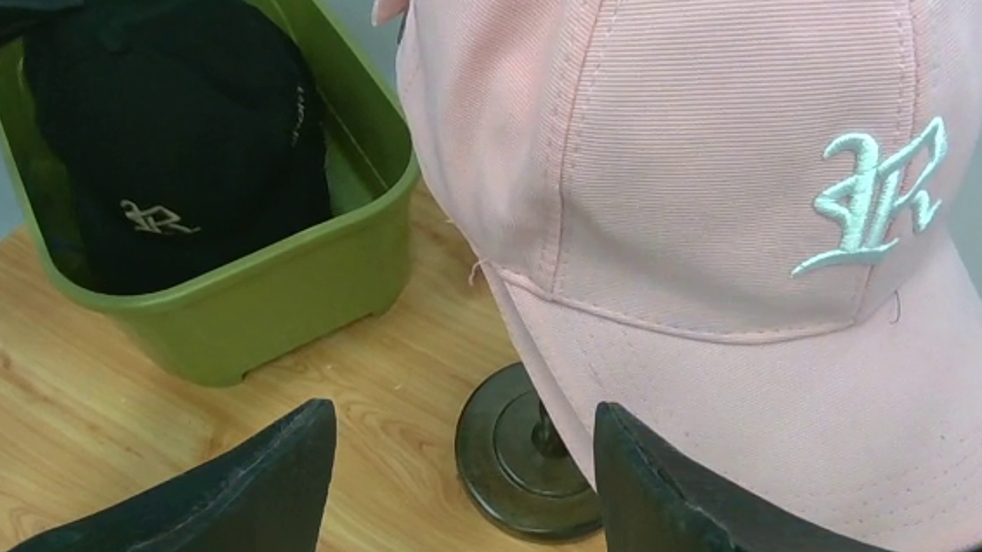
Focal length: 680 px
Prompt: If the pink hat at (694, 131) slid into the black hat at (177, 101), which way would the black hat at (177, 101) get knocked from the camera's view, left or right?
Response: left

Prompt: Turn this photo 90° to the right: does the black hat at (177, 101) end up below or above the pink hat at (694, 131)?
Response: above

